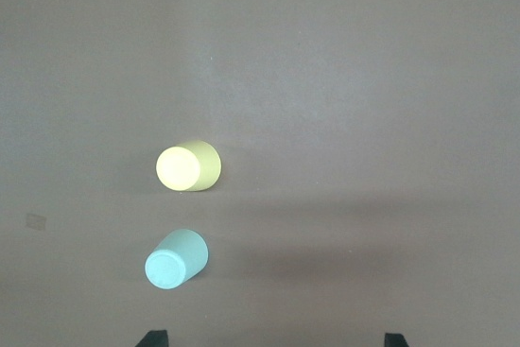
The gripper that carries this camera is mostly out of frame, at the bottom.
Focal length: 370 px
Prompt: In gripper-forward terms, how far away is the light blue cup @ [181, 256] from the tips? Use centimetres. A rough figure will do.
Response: Looking down the gripper's axis, the fingertips are behind the light blue cup @ [181, 256] by 31 cm.

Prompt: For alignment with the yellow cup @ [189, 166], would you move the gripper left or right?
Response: Measured against the claw, the yellow cup @ [189, 166] lies left.

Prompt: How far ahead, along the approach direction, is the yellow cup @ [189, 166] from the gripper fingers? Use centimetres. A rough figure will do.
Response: Only counting the approach direction, the yellow cup @ [189, 166] is forward of the fingertip plane by 31 cm.

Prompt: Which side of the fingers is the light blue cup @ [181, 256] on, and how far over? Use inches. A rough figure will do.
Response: The lateral move that lines the hand up with the light blue cup @ [181, 256] is 6 in left.

